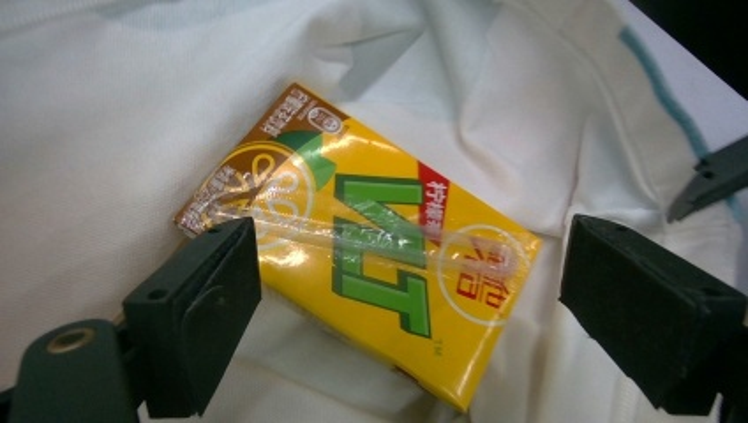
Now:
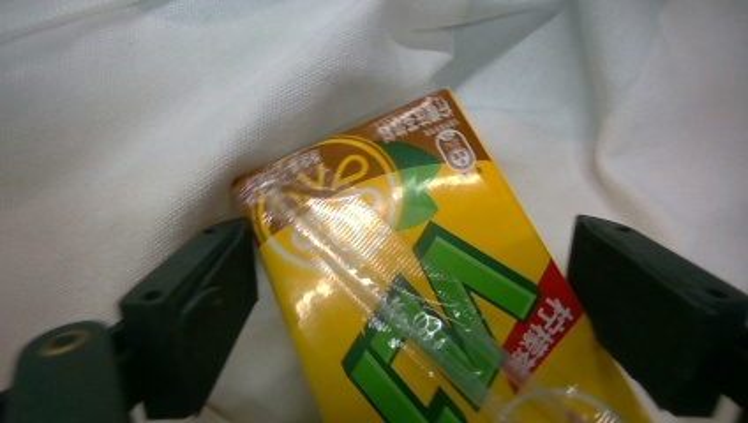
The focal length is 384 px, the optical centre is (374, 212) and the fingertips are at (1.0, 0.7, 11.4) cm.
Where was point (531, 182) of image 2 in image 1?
[420, 151]
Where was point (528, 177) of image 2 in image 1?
[417, 147]
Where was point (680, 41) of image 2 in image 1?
[501, 51]
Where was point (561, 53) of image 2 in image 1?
[429, 61]
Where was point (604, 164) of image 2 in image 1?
[466, 135]
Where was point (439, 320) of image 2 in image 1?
[375, 230]
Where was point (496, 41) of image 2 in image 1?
[382, 54]
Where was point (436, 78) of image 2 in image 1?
[342, 82]
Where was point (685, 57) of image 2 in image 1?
[506, 61]
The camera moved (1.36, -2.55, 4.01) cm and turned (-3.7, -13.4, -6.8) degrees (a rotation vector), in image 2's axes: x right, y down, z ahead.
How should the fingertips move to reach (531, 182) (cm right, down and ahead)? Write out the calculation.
Match in image 1: (420, 151)
Lens distortion: small
Corrected for the turn = (420, 151) rotated by (3.7, 13.4, 6.8) degrees = (526, 133)
Shift in y = 133 - 182 = -49 px
Pixels from centre = 133 - 212 = -79 px
Depth = (focal length * move down - pixels from centre * move ahead) / shift = (384 * (-2.55) - (-79) * 4.01) / (-49) = (-979.2 - (-316.79)) / (-49) = -662.41 / (-49) = 13.5 cm
Right of the camera = (x - centre x) * depth / focal length = (531 - 374) * 13.5 / 384 = 5.5 cm
Down from the camera = (y - centre y) * depth / focal length = (182 - 212) * 13.5 / 384 = -1.1 cm
From the fingertips = (right, down, depth) - fingertips = (5.5, -1.1, 13.5) - (1.0, 0.7, 11.4) = (4.5, -1.8, 2.1) cm
If I closed now, would that point be between the fingertips? no
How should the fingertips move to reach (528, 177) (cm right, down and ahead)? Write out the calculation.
Match in image 1: (417, 147)
Lens distortion: small
Corrected for the turn = (417, 147) rotated by (3.7, 13.4, 6.8) degrees = (523, 128)
Shift in y = 128 - 177 = -49 px
Pixels from centre = 128 - 212 = -84 px
Depth = (focal length * move down - pixels from centre * move ahead) / shift = (384 * (-2.55) - (-84) * 4.01) / (-49) = (-979.2 - (-336.84)) / (-49) = -642.36 / (-49) = 13.1 cm
Right of the camera = (x - centre x) * depth / focal length = (528 - 374) * 13.1 / 384 = 5.3 cm
Down from the camera = (y - centre y) * depth / focal length = (177 - 212) * 13.1 / 384 = -1.2 cm
From the fingertips = (right, down, depth) - fingertips = (5.3, -1.2, 13.1) - (1.0, 0.7, 11.4) = (4.3, -1.9, 1.7) cm
If I closed now, would that point be between the fingertips? no
